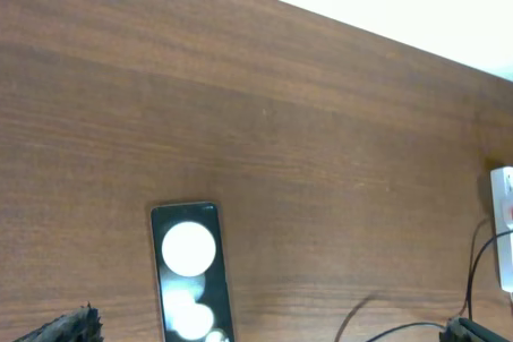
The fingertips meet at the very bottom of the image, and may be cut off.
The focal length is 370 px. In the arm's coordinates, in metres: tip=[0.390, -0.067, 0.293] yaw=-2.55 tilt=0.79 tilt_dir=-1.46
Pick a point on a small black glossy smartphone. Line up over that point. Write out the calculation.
Small black glossy smartphone: at (198, 330)
Spot straight below the gripper: (147, 299)
Gap right in the picture ≈ 0.053 m
Gap up in the picture ≈ -0.031 m
Picture right, in the arm's axes = (cos(yaw), sin(yaw)) = (cos(-2.55), sin(-2.55)) = (-0.830, -0.558)
Picture up, in the arm's axes = (-sin(yaw), cos(yaw)) = (0.558, -0.830)
Move = gap right * picture right + gap up * picture up = 0.053 * (-0.830, -0.558) + (-0.031) * (0.558, -0.830) = (-0.061, -0.004) m
Goal = tip + move = (0.390, -0.067) + (-0.061, -0.004) = (0.329, -0.071) m
Distance to move = sqrt((-0.061)^2 + (-0.004)^2) = 0.061 m
Already lined up (within 0.02 m)? 0.061 >= 0.02, so no
